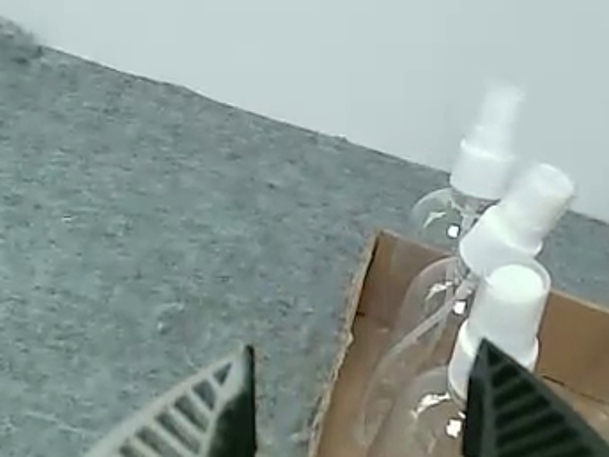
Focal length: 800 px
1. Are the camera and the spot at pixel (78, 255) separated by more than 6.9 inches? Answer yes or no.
Yes.
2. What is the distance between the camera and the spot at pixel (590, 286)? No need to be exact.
Around 18 inches.
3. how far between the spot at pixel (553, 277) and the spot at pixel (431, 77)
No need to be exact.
Around 6 inches.
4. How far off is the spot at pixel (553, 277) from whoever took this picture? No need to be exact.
Around 18 inches.
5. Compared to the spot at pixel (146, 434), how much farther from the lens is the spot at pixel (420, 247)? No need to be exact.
Around 10 inches.
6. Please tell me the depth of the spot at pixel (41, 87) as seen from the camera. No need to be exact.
Around 19 inches.
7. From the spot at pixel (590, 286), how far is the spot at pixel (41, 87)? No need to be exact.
Around 14 inches.
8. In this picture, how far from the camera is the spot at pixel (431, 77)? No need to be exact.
Around 19 inches.
